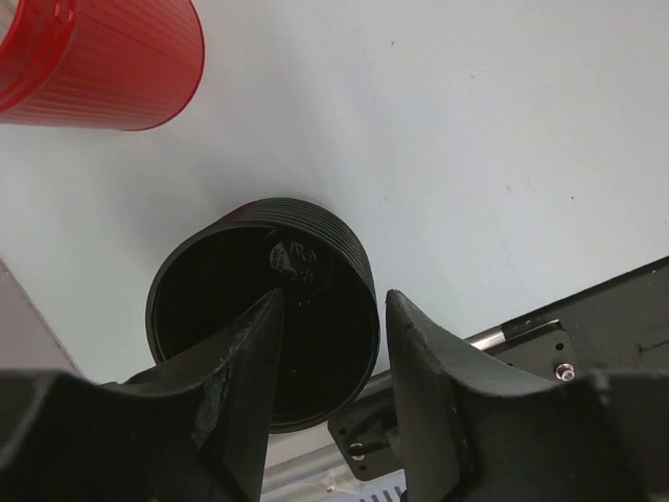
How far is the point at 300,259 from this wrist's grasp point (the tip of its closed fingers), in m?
0.122

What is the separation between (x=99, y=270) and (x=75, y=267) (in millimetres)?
18

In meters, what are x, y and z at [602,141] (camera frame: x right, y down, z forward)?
(0.179, -0.076, 0.274)

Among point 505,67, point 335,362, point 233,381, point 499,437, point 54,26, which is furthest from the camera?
point 505,67

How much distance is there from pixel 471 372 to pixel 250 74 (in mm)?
248

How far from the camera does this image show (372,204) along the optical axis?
0.288m

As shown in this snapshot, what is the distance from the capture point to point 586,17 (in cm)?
25.4

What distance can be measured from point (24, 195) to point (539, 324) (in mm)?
390

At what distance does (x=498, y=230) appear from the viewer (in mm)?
292

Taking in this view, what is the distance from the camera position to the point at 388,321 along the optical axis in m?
0.146

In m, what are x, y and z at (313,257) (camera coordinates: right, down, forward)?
(-0.016, 0.002, 0.268)

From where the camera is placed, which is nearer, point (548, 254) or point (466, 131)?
point (466, 131)

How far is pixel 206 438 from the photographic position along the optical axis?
0.065 m

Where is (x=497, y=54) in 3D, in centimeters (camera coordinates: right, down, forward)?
(10.2, -12.8, 26.0)

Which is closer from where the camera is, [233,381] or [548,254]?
[233,381]

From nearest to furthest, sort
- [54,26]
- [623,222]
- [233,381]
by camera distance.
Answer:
[233,381] → [54,26] → [623,222]

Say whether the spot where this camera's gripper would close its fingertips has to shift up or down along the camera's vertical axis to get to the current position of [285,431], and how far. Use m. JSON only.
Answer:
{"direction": "down", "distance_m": 0.052}

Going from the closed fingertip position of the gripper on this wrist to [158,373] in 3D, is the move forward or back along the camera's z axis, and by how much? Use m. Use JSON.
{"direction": "back", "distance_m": 0.071}

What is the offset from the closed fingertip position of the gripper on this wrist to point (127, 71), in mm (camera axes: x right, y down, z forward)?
(-93, -99, 32)

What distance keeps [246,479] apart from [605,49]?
0.313m

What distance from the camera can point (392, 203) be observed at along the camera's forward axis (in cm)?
28.7

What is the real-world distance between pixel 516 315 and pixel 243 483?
27.1 cm

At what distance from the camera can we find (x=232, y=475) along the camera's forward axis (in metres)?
0.080

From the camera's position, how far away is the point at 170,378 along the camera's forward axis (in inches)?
2.94

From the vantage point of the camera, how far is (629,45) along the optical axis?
258 millimetres

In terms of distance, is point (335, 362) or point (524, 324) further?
point (524, 324)

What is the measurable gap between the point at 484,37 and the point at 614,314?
0.222m
